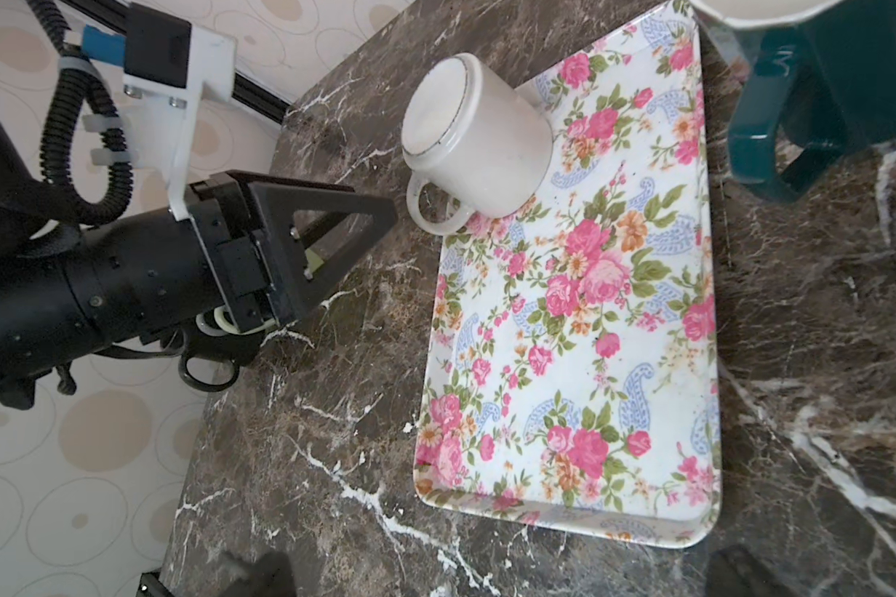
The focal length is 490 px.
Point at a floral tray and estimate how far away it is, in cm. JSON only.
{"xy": [570, 389], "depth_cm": 29.2}
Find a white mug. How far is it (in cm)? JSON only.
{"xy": [478, 141], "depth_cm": 31.8}
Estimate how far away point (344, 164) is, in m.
0.623
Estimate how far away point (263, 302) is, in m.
0.255
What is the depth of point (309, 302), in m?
0.260
